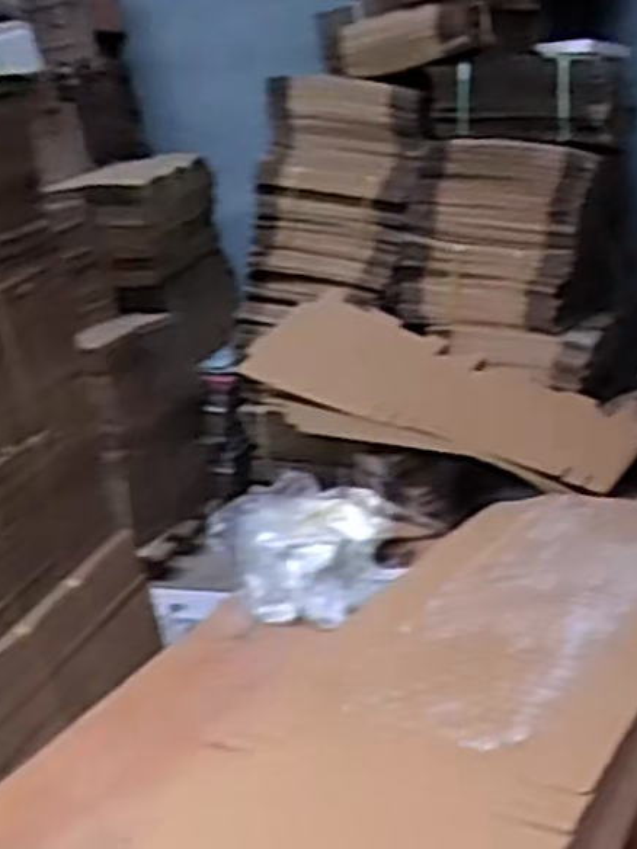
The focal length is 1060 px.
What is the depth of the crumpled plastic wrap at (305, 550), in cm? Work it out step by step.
Edge pixels: (209, 524), (393, 524)
Physical size: about 26.3 cm
Size in the image = 393 - 209 = 184 px
Distance from the camera = focal length * physical size / size in the image = 1060 * 26.3 / 184 = 151.5 cm
